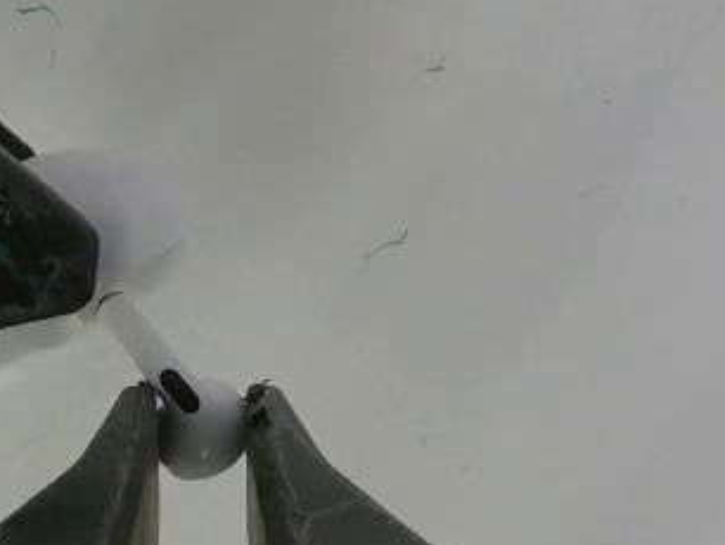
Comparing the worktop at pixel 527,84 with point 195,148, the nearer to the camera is point 195,148.
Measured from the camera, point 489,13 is 29.9 cm away.
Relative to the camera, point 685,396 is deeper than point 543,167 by 8.0 cm.
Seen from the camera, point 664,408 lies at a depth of 40.9 cm.
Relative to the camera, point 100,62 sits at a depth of 24.6 cm.
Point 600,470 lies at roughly 40.4 cm from the camera.
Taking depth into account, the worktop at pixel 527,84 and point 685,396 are 17.0 cm apart.
